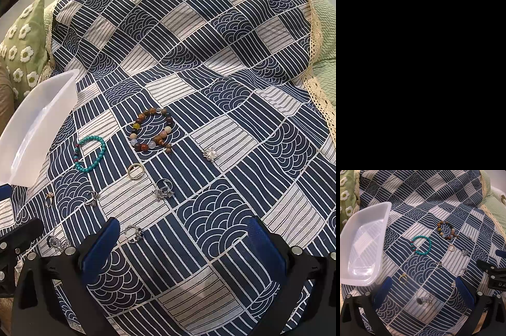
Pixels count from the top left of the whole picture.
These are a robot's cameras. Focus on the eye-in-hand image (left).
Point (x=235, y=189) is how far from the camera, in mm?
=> Maybe 175 mm.
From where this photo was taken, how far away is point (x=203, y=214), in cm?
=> 16.8 cm.
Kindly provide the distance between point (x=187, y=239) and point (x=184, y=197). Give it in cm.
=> About 4.9 cm, straight-line.
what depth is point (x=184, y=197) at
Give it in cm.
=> Its depth is about 18.1 cm.
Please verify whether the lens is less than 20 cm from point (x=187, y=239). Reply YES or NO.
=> YES.
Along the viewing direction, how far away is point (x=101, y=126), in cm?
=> 24.8 cm, roughly.
